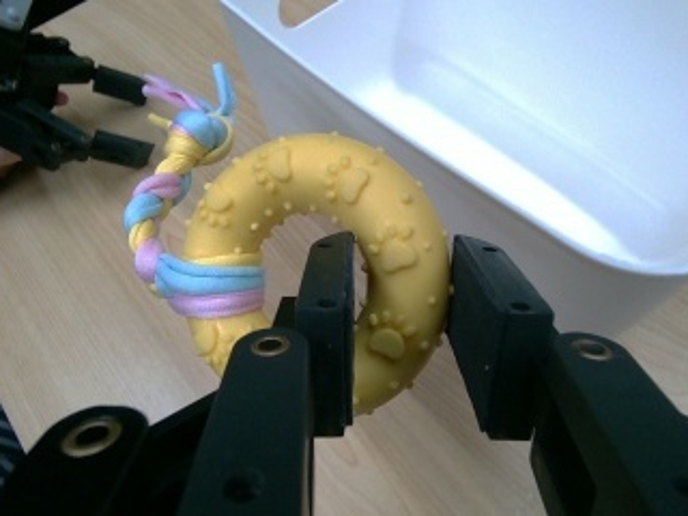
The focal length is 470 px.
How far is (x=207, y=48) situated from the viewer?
435mm

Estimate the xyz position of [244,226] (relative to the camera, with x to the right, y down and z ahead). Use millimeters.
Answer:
(-23, -7, 108)

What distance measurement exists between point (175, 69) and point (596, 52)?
0.34 m

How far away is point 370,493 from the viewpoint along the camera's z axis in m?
0.24

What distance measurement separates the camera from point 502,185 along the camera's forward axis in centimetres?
31.7

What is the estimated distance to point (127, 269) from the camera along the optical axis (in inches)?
12.84

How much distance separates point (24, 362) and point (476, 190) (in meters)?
0.30

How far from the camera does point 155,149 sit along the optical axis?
1.253 ft

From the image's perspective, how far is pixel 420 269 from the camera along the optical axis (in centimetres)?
9.7

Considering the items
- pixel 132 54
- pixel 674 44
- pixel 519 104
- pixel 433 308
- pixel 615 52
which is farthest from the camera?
pixel 132 54

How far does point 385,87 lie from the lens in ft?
1.21

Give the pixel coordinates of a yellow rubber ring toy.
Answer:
(340, 203)

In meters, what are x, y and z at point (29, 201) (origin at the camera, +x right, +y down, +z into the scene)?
(-0.241, -0.044, 0.367)

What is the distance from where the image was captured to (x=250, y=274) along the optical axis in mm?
110

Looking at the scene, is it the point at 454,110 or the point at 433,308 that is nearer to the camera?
the point at 433,308

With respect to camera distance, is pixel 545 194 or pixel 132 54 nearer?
pixel 545 194

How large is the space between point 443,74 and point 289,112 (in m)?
0.18

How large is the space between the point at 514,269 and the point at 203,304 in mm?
67
